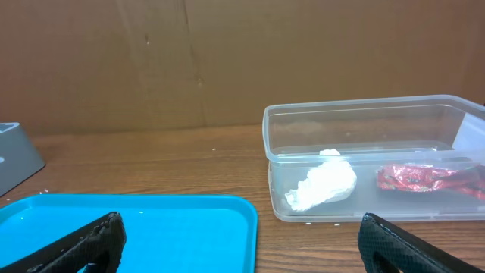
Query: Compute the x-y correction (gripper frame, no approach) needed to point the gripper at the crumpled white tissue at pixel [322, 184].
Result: Shift 99 mm to the right and 108 mm down.
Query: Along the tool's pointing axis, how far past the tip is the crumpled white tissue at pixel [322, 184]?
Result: Something like 178 mm.
